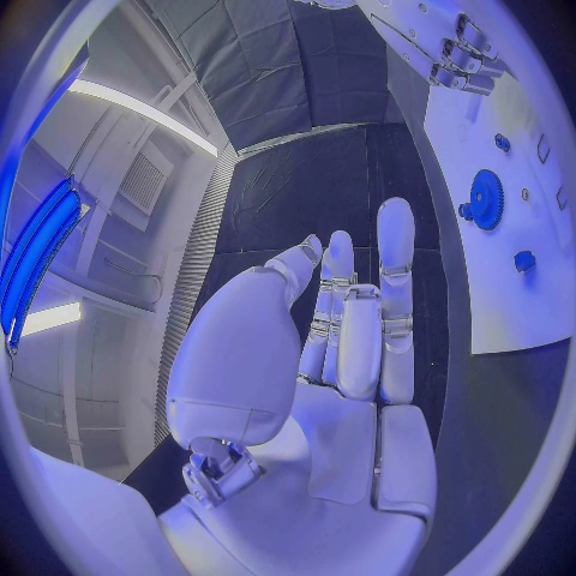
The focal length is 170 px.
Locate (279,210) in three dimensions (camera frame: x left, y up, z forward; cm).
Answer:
(6.9, 36.7, 90.8)

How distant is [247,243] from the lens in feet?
3.122

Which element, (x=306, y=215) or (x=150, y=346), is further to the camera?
(x=150, y=346)

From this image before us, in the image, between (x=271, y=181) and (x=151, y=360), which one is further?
(x=151, y=360)

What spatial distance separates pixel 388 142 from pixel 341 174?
1.210 ft

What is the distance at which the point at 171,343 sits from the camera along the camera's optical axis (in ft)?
3.852

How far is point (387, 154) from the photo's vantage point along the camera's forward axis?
28.32 inches

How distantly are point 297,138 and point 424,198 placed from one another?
35.55 inches

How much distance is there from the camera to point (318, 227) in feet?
2.590

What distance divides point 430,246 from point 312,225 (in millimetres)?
576

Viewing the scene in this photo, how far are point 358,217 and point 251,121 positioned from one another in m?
0.939

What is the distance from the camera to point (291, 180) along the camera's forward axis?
926 mm

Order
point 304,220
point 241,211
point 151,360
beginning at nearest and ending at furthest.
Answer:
point 304,220
point 241,211
point 151,360

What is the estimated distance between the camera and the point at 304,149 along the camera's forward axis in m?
0.948

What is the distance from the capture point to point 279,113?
2.826 feet

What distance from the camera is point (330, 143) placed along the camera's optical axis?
88.0 cm

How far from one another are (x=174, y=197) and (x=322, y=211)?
197.1 cm

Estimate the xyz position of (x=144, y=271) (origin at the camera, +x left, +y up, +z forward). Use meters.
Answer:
(1.776, 0.166, 1.510)

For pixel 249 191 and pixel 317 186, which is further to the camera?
pixel 249 191

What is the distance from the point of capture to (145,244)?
152.9 centimetres

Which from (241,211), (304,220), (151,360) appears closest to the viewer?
(304,220)

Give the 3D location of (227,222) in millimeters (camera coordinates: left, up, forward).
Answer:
(454, 381, 1081)

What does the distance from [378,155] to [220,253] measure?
111.1 centimetres
